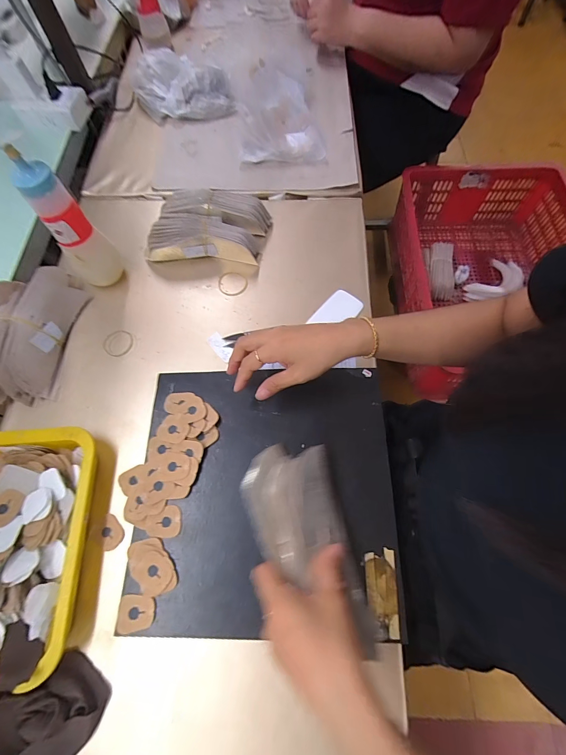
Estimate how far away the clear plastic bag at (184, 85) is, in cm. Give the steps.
Edge pixels: (133, 85), (230, 85)
Physical size ≈ 20.8 cm
Size in pixels = 230 - 133 = 97 px
Focal length ≈ 320 px
Distance from the camera = focal length × physical size / size in pixels = 320 × 20.8 / 97 = 68.6 cm
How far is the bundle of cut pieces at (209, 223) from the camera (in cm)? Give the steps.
Edge pixels: (151, 226), (271, 230)
Physical size ≈ 20.2 cm
Size in pixels = √((271 - 151)² + (230 - 226)²) = 120 px
Distance from the camera = focal length × physical size / size in pixels = 320 × 20.2 / 120 = 53.9 cm
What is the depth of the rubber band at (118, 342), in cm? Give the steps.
Edge pixels: (103, 343), (133, 343)
Physical size ≈ 4.7 cm
Size in pixels = 133 - 103 = 30 px
Distance from the camera = focal length × physical size / size in pixels = 320 × 4.7 / 30 = 50.1 cm
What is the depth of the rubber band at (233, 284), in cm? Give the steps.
Edge pixels: (217, 284), (248, 284)
Physical size ≈ 5.1 cm
Size in pixels = 248 - 217 = 31 px
Distance from the camera = focal length × physical size / size in pixels = 320 × 5.1 / 31 = 52.6 cm
